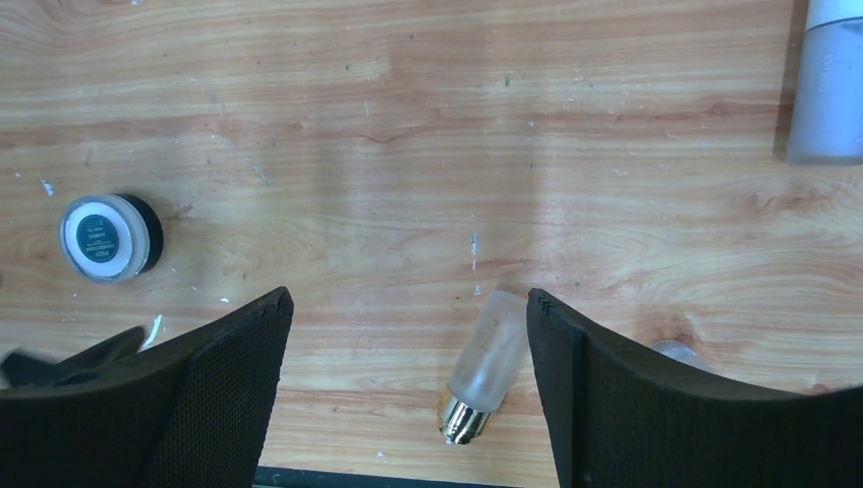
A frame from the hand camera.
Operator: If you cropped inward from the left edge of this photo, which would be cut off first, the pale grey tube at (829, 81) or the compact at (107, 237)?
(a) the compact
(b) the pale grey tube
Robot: (a) the compact
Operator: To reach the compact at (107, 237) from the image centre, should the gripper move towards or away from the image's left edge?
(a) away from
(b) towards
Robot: (b) towards
